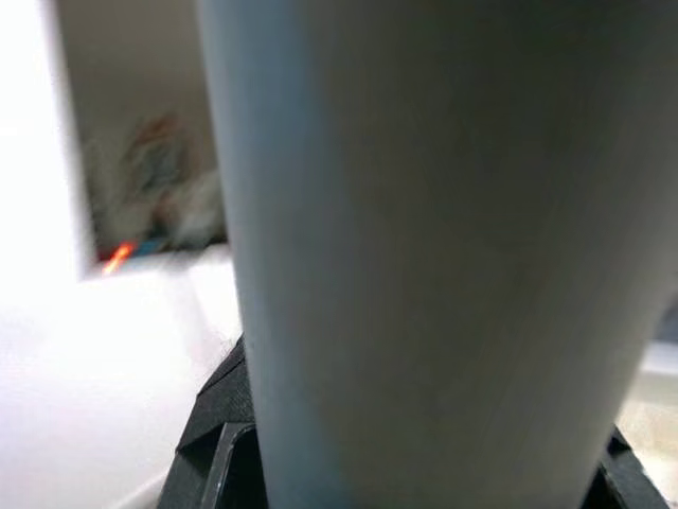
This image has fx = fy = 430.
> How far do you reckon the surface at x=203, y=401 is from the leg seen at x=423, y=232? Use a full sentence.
The surface at x=203, y=401 and the leg seen at x=423, y=232 sit about 6.3 cm from each other.
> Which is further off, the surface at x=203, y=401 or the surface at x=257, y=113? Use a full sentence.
Of the surface at x=203, y=401 and the surface at x=257, y=113, the camera is farther from the surface at x=203, y=401.
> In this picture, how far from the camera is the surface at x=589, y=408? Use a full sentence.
Relative to the camera, the surface at x=589, y=408 sits at a depth of 5.6 cm.
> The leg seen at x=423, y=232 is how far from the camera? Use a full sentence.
In this image, the depth of the leg seen at x=423, y=232 is roughly 4.7 cm.
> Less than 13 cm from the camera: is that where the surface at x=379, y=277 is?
yes
